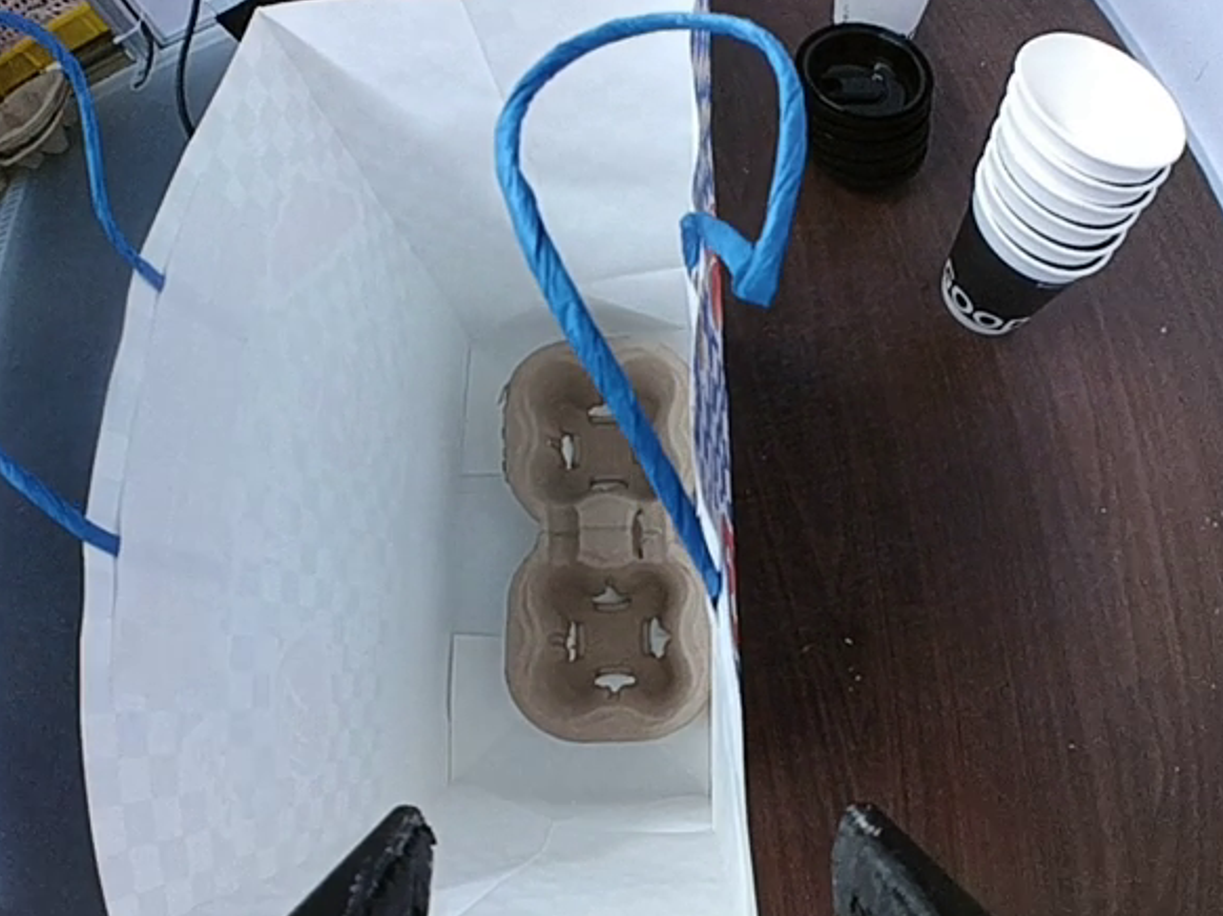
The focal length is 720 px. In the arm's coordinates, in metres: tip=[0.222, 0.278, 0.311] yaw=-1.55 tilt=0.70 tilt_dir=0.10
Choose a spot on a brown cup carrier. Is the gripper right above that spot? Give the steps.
Brown cup carrier: at (608, 610)
Where the gripper would land: (670, 724)
Error right in the picture ~ -0.034 m
Error up in the picture ~ 0.063 m
Picture right, in the arm's axes = (cos(yaw), sin(yaw)) = (cos(-1.55), sin(-1.55)) = (0.021, -1.000)
Picture up, in the arm's axes = (-sin(yaw), cos(yaw)) = (1.000, 0.021)
Move = error right * picture right + error up * picture up = -0.034 * (0.021, -1.000) + 0.063 * (1.000, 0.021) = (0.062, 0.035) m
New position = tip + move = (0.222, 0.278) + (0.062, 0.035) = (0.284, 0.313) m
Distance to move = sqrt(0.062**2 + 0.035**2) = 0.071 m
Lined up (within 0.02 m)? 0.071 >= 0.02, so no
